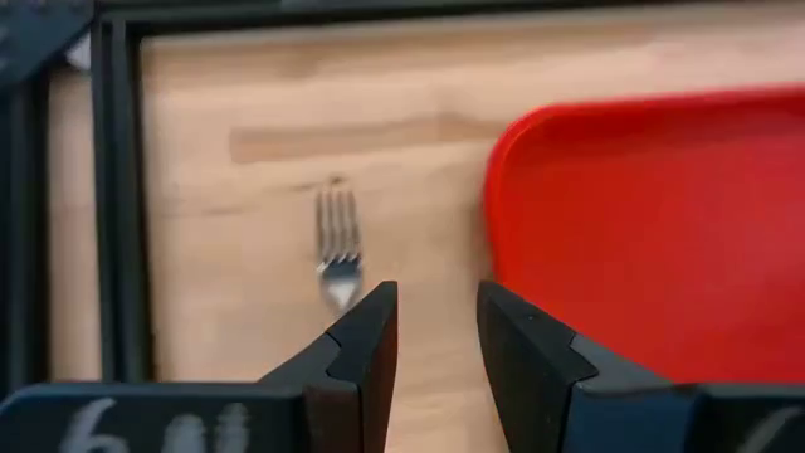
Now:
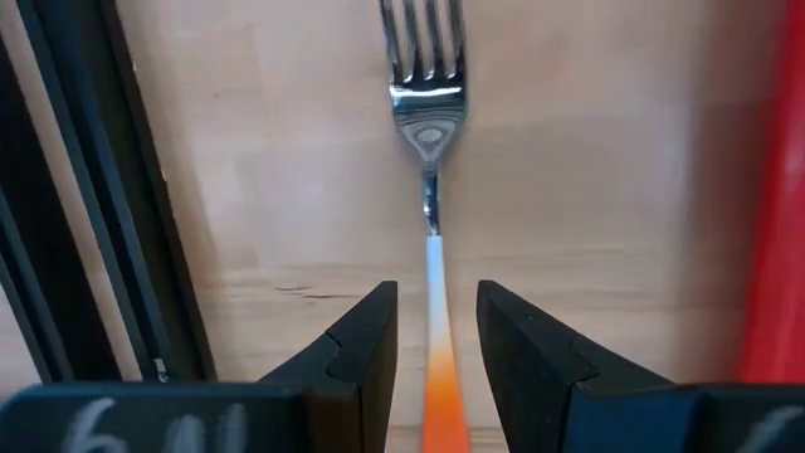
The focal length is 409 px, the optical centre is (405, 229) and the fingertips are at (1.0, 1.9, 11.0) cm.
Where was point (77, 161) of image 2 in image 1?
[105, 311]
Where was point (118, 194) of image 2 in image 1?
[128, 334]
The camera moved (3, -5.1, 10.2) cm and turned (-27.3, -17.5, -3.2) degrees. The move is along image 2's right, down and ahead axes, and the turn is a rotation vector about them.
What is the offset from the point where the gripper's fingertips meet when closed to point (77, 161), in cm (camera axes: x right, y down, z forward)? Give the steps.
Match in image 1: (105, 311)
Lens distortion: small
Corrected for the turn = (105, 311) rotated by (27.3, 17.5, 3.2) degrees = (264, 101)
Parallax in x = 264 - 77 = 187 px
Pixels from centre = 264 - 405 = -141 px
Depth = (focal length * move right - pixels from centre * move ahead) / parallax = (409 * 3 - (-141) * 10.2) / 187 = (1227 - (-1438.2)) / 187 = 2665.2 / 187 = 14.3 cm
Right of the camera = (x - centre x) * depth / focal length = (77 - 405) * 14.3 / 409 = -11.5 cm
Down from the camera = (y - centre y) * depth / focal length = (161 - 229) * 14.3 / 409 = -2.4 cm
From the fingertips = (right, down, depth) - fingertips = (-11.5, -2.4, 14.3) - (1.0, 1.9, 11.0) = (-12.5, -4.3, 3.3) cm
If I closed now, would that point be between the fingertips? no
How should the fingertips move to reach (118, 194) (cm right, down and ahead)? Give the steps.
Match in image 1: (128, 334)
Lens distortion: small
Corrected for the turn = (128, 334) rotated by (27.3, 17.5, 3.2) degrees = (284, 123)
Parallax in x = 284 - 118 = 166 px
Pixels from centre = 284 - 405 = -121 px
Depth = (focal length * move right - pixels from centre * move ahead) / parallax = (409 * 3 - (-121) * 10.2) / 166 = (1227 - (-1234.2)) / 166 = 2461.2 / 166 = 14.8 cm
Right of the camera = (x - centre x) * depth / focal length = (118 - 405) * 14.8 / 409 = -10.4 cm
Down from the camera = (y - centre y) * depth / focal length = (194 - 229) * 14.8 / 409 = -1.3 cm
From the fingertips = (right, down, depth) - fingertips = (-10.4, -1.3, 14.8) - (1.0, 1.9, 11.0) = (-11.4, -3.2, 3.8) cm
If I closed now, would that point be between the fingertips? no
